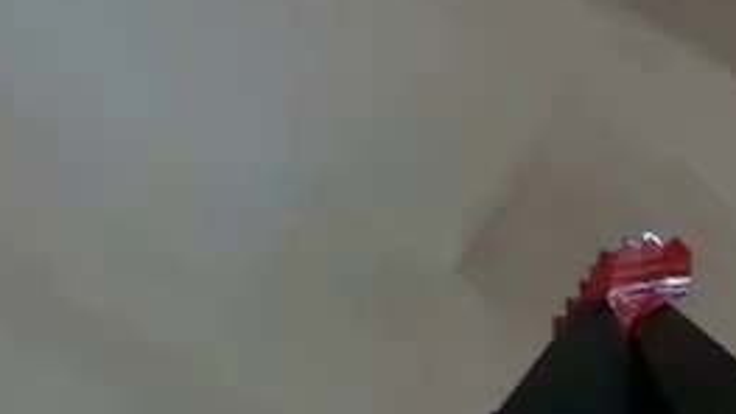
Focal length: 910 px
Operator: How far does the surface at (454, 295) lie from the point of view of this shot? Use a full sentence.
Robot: The surface at (454, 295) appears at a camera distance of 0.197 metres.
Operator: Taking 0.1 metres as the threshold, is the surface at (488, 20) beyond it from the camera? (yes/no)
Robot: yes
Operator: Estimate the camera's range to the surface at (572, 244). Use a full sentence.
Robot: In camera coordinates, the surface at (572, 244) has a depth of 0.193 metres.
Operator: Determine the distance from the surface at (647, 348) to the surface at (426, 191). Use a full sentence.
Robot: In the real scene, the surface at (647, 348) and the surface at (426, 191) are separated by 0.112 metres, point to point.
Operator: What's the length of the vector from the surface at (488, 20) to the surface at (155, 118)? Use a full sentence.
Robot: The distance of the surface at (488, 20) from the surface at (155, 118) is about 0.073 metres.
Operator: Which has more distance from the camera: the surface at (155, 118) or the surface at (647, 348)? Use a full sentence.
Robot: Of the surface at (647, 348) and the surface at (155, 118), the one with the larger depth is the surface at (155, 118).
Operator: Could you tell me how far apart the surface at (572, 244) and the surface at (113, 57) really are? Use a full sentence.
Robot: From the surface at (572, 244) to the surface at (113, 57) it is 0.105 metres.
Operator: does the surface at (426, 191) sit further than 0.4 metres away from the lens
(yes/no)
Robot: no
